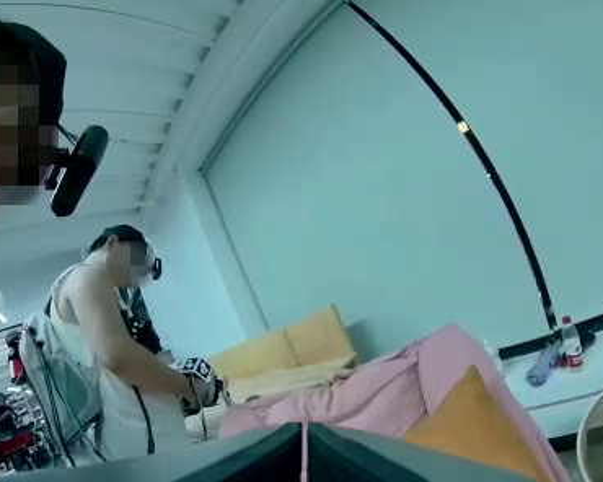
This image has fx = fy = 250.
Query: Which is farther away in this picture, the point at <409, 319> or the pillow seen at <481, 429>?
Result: Looks like the point at <409, 319>.
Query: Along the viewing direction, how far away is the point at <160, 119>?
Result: Roughly 195.6 cm from the viewpoint.
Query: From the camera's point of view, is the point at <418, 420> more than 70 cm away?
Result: no
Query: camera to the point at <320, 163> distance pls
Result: The camera is 148.5 cm from the point at <320, 163>.
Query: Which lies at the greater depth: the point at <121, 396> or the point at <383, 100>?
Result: The point at <383, 100> sits farther back.
